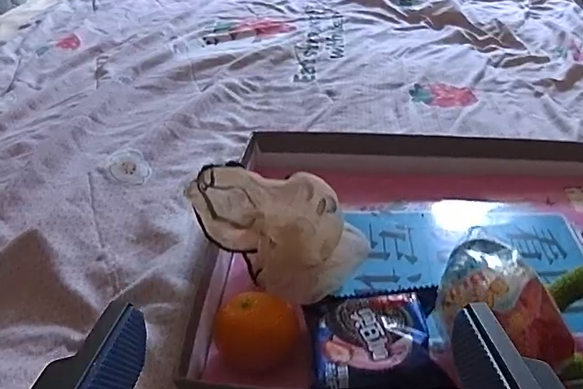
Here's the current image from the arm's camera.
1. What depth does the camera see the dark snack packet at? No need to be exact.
~21 centimetres
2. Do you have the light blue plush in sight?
no
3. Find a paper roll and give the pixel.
no paper roll visible
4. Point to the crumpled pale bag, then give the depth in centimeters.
(288,232), 23 centimetres
